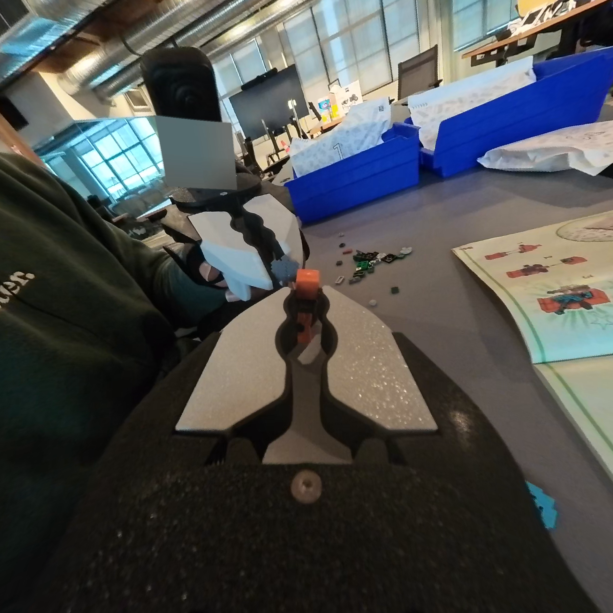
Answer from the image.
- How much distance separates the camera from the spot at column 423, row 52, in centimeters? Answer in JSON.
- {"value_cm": 278.3}
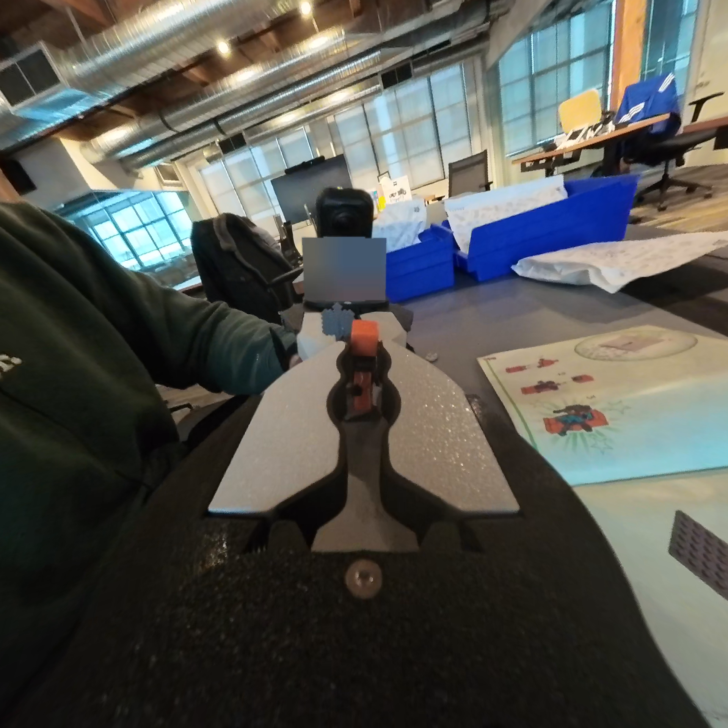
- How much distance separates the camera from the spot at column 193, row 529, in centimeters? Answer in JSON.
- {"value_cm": 6.0}
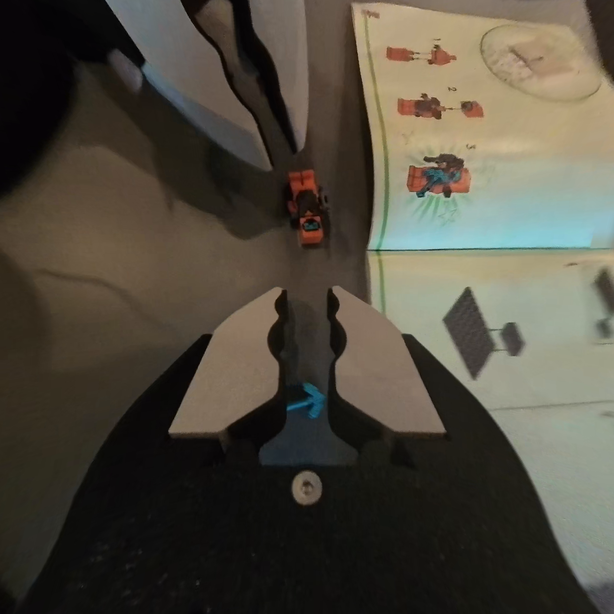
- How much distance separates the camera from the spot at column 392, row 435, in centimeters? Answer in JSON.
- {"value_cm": 6.2}
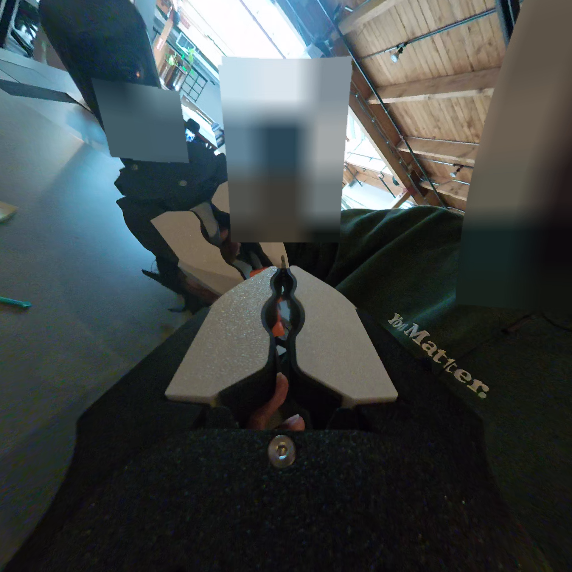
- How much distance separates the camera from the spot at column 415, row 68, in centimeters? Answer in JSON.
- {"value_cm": 353.2}
